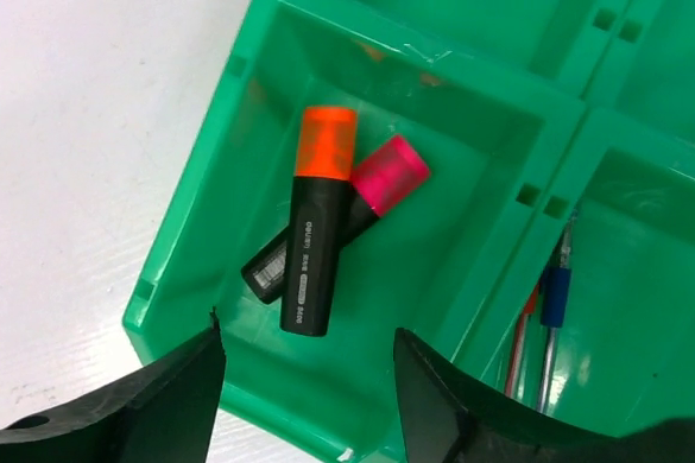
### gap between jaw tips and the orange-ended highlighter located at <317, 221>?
0.082 m

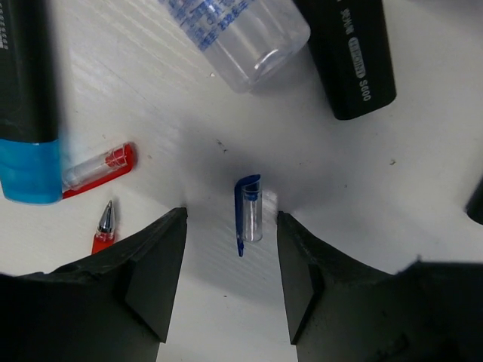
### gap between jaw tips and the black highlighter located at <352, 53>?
0.090 m

